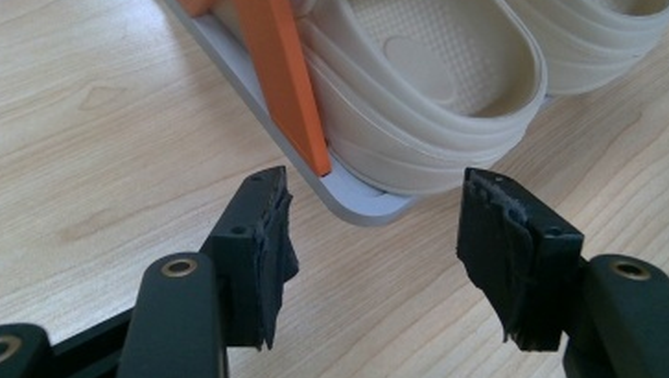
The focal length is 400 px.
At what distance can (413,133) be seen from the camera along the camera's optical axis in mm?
144

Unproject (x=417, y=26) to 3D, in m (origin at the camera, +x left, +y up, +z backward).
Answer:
(-0.038, 0.074, -0.183)

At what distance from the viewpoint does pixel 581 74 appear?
201 mm

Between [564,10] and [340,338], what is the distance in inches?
6.98

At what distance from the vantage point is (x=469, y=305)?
0.569 ft

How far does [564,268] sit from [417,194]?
9.8 centimetres

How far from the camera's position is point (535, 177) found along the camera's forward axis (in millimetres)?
211

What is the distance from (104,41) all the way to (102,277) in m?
0.12

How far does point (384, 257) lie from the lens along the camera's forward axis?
6.93 inches

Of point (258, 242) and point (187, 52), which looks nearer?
point (258, 242)

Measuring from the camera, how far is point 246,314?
0.08 meters

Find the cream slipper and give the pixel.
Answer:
(424, 91)

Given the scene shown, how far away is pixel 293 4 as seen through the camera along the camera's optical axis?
14.8 cm

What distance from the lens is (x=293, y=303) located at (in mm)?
161

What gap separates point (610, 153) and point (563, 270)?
19.6 cm

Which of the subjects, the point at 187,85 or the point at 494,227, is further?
the point at 187,85

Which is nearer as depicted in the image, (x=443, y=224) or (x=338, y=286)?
(x=338, y=286)

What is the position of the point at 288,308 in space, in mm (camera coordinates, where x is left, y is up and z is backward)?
(18, -48, -159)
